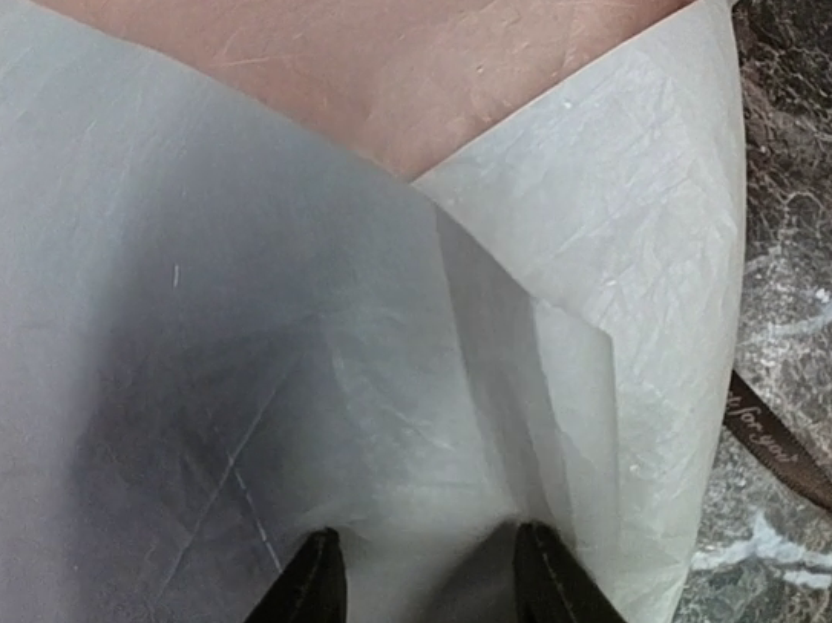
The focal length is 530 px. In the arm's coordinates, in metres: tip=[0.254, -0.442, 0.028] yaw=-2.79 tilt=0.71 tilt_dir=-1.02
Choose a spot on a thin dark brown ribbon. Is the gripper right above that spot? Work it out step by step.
Thin dark brown ribbon: at (754, 424)
Spot straight below the gripper: (436, 545)
Error right in the image ≈ 0.070 m
Error up in the image ≈ 0.020 m
Image right, in the arm's axes = (cos(yaw), sin(yaw)) = (cos(-2.79), sin(-2.79)) = (-0.939, -0.344)
Image up, in the arm's axes = (-sin(yaw), cos(yaw)) = (0.344, -0.939)
Move = error right × image right + error up × image up = 0.070 × (-0.939, -0.344) + 0.020 × (0.344, -0.939) = (-0.059, -0.043) m
Goal = tip + move = (0.254, -0.442) + (-0.059, -0.043) = (0.195, -0.485) m
Length of the move = √((-0.059)² + (-0.043)²) = 0.073 m
Lined up (within 0.02 m)? 0.073 ≥ 0.02, so no
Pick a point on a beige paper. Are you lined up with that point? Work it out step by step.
Beige paper: at (393, 26)
Spot straight below the gripper: (436, 545)
Error right in the image ≈ -0.009 m
Error up in the image ≈ 0.129 m
Image right, in the arm's axes = (cos(yaw), sin(yaw)) = (cos(-2.79), sin(-2.79)) = (-0.939, -0.344)
Image up, in the arm's axes = (-sin(yaw), cos(yaw)) = (0.344, -0.939)
Move = error right × image right + error up × image up = -0.009 × (-0.939, -0.344) + 0.129 × (0.344, -0.939) = (0.053, -0.118) m
Goal = tip + move = (0.254, -0.442) + (0.053, -0.118) = (0.307, -0.560) m
Length of the move = √(0.053² + (-0.118)²) = 0.129 m
Lined up (within 0.02 m)? 0.129 ≥ 0.02, so no
